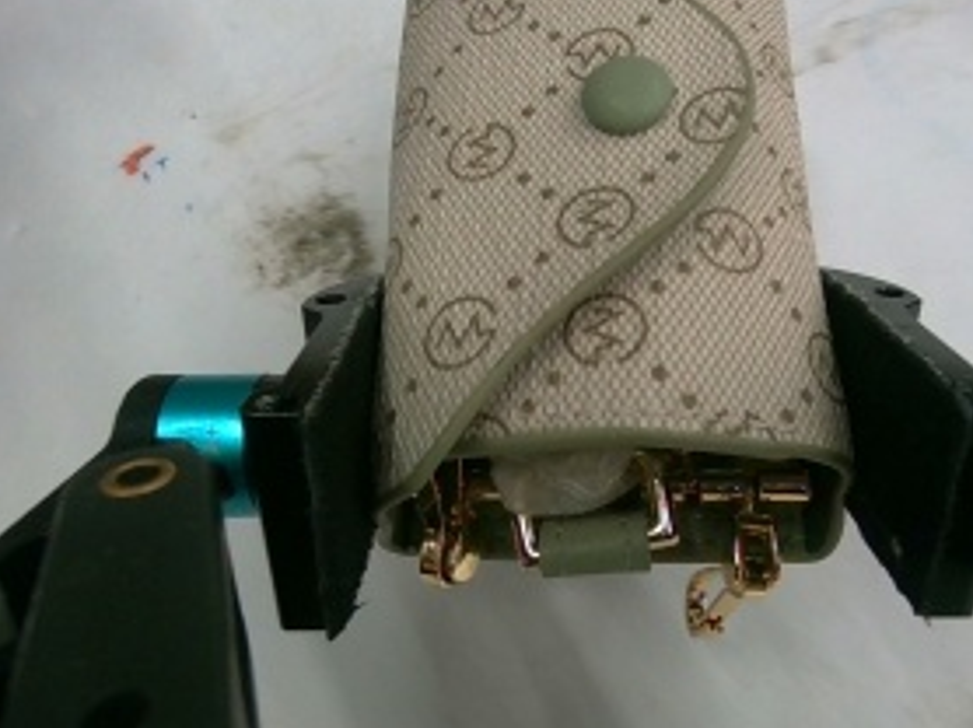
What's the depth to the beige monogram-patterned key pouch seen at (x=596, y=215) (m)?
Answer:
Somewhere near 0.087 m.
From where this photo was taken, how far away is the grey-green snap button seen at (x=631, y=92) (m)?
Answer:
0.090 m.
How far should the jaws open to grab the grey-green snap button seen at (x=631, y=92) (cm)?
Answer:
It's about 1.1 cm across.
